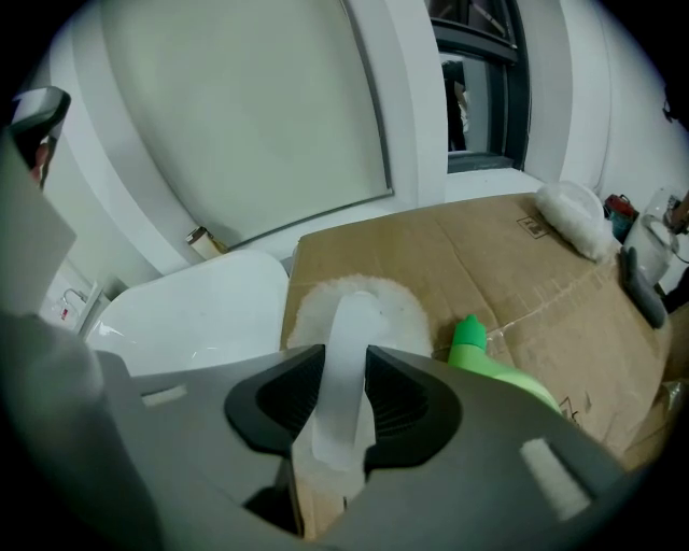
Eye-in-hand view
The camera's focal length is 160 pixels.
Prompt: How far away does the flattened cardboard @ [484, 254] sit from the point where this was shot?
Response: ~19.1 cm

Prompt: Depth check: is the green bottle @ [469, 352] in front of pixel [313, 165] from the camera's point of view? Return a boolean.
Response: true

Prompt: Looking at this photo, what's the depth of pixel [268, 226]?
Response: ~61.0 cm

